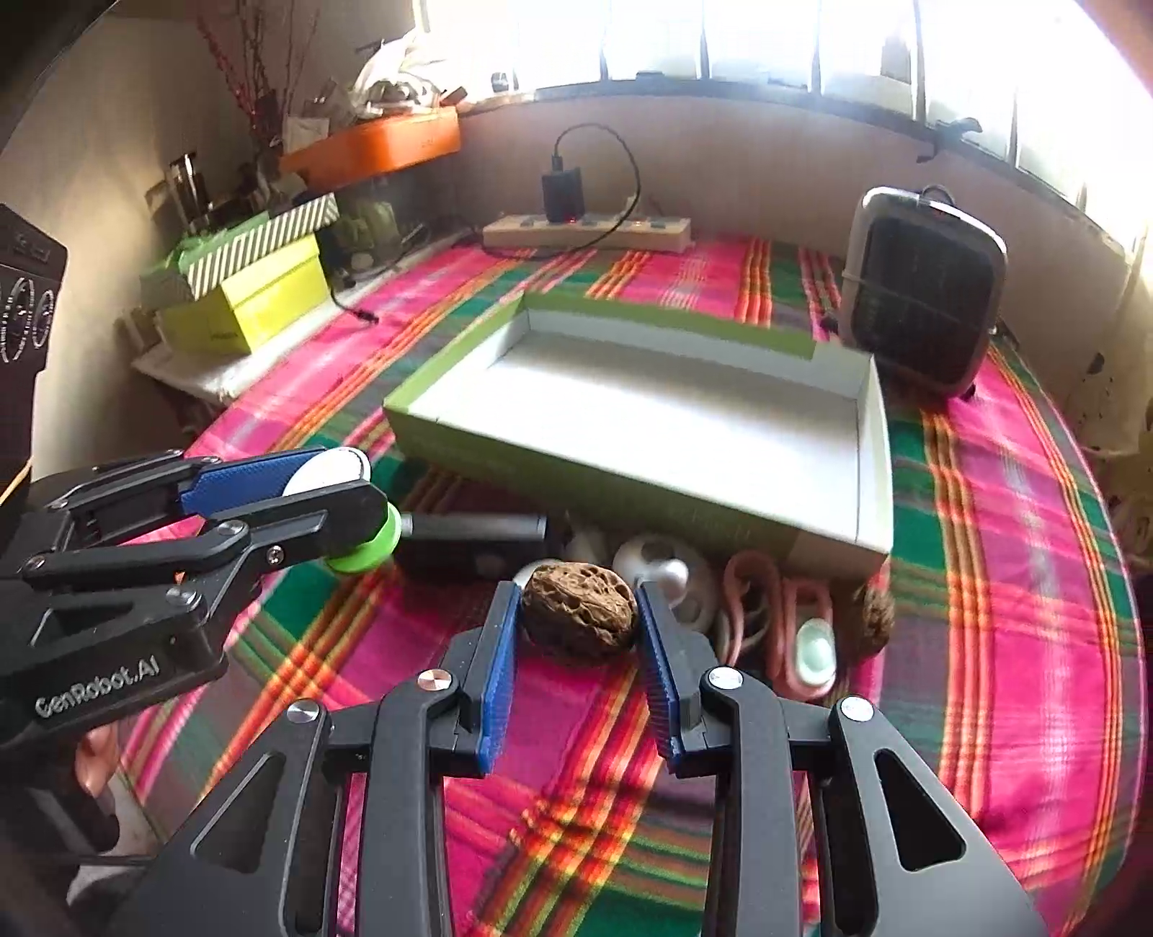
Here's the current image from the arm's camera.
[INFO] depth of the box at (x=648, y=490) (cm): 16.6
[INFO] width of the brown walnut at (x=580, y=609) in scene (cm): 2.8
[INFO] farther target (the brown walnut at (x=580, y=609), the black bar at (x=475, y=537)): black bar
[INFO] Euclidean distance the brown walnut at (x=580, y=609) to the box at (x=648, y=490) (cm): 7.6
